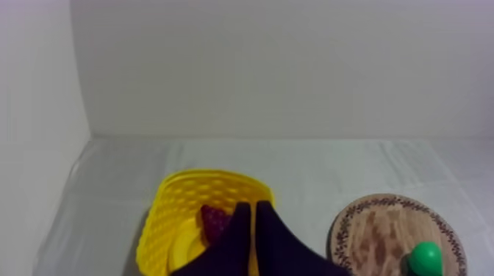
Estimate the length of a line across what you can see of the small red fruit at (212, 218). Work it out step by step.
Real size: about 5.6 cm
Opposite edges: (203, 234), (219, 208)
Size in pixels = sqrt((219 - 203)^2 + (234 - 208)^2) = 31 px
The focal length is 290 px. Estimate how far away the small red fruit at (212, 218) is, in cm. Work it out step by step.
Depth = focal length * real size / size in pixels = 290 * 5.6 / 31 = 52.4 cm
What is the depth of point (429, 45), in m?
0.674
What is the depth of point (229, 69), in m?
0.692
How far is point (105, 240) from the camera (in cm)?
49.2
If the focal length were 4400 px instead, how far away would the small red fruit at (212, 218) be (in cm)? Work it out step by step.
Depth = focal length * real size / size in pixels = 4400 * 5.6 / 31 = 794.8 cm
